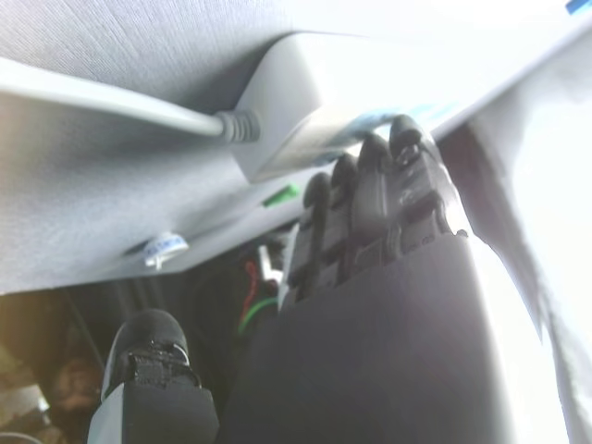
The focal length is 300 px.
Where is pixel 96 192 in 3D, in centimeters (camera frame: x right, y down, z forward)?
(-11.7, -2.3, 16.2)

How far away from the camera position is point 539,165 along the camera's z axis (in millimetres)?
454

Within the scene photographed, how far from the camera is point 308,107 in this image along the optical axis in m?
0.11

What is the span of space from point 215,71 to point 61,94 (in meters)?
0.06

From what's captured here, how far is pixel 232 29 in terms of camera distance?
101 millimetres

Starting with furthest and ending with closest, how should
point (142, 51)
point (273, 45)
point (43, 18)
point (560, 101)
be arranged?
point (560, 101)
point (273, 45)
point (142, 51)
point (43, 18)

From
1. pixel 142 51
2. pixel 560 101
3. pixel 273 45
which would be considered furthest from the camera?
pixel 560 101

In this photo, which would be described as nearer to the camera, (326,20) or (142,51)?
(142,51)

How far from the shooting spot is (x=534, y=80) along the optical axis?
1.337ft

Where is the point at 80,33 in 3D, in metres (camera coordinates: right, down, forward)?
(-0.061, -0.052, 0.077)

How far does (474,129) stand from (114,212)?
21.99 inches

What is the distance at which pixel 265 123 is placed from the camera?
0.13 m

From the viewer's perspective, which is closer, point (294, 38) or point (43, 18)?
point (43, 18)

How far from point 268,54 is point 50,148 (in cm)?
9.0

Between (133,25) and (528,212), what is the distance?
0.58 m

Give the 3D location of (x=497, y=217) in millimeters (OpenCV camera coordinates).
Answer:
(337, -35, 569)

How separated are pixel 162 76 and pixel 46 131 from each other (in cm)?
4.4

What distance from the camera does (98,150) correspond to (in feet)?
0.42

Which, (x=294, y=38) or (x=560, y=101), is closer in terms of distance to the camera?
(x=294, y=38)

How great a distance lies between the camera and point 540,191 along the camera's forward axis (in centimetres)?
47.1

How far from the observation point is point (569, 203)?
0.44m

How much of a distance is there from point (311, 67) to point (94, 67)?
69 millimetres

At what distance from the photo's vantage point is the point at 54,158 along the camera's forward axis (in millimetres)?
119
